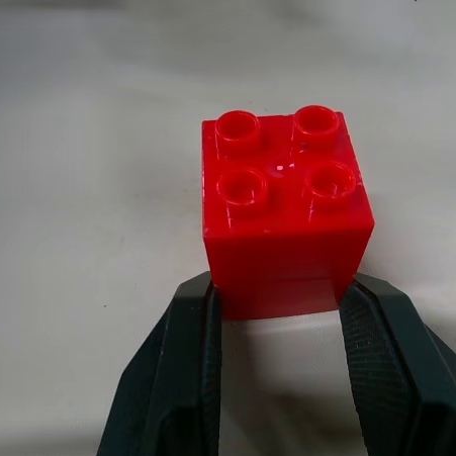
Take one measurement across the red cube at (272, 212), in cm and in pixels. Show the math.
True size: about 3.0 cm
Endpoints: (203, 217), (369, 206)
Size in pixels = sqrt((369 - 203)^2 + (217 - 206)^2) = 166 px
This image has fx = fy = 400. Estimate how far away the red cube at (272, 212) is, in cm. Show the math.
Distance from the camera = focal length * true size / size in pixels = 400 * 3.0 / 166 = 7.2 cm
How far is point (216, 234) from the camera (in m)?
0.07
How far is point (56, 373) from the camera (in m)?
0.09
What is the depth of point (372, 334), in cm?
7.4
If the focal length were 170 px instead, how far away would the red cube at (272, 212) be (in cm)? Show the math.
Distance from the camera = focal length * true size / size in pixels = 170 * 3.0 / 166 = 3.1 cm
